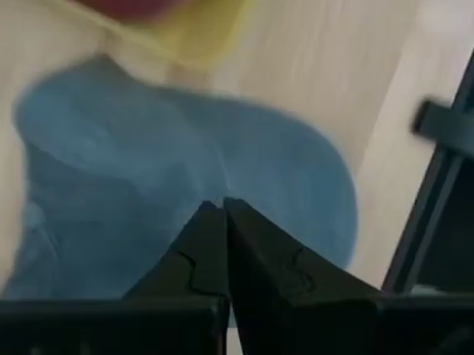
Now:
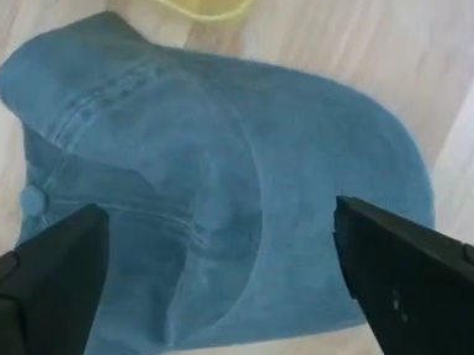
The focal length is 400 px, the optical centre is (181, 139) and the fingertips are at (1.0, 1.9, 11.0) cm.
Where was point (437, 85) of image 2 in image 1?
[355, 115]
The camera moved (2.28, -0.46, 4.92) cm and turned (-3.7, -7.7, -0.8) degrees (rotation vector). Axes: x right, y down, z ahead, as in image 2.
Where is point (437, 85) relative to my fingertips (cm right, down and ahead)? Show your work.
Same point in image 1: (355, 115)
Lens distortion: small, but the point shifts too little to triangulate reliably
Depth ≈ 21.1 cm
Right of the camera ≈ 13.7 cm
Down from the camera ≈ -2.9 cm
Offset = (right, down, depth) - fingertips = (13.7, -2.9, 21.1) - (1.0, 1.9, 11.0) = (12.7, -4.8, 10.1) cm
Would closing now pinch that exact spot? no
